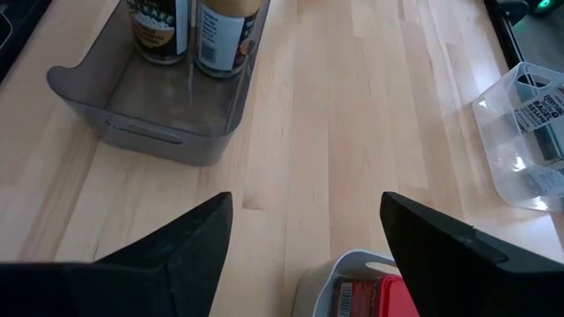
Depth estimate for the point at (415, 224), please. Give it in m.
Roughly 0.086 meters.
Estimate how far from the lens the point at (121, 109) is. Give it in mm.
Roughly 288 millimeters.
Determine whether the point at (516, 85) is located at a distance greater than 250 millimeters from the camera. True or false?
True.
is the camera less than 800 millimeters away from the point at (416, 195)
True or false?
True.
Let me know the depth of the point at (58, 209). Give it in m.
Roughly 0.239 meters.
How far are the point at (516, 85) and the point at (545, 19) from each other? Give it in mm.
Roughly 3426 millimeters.
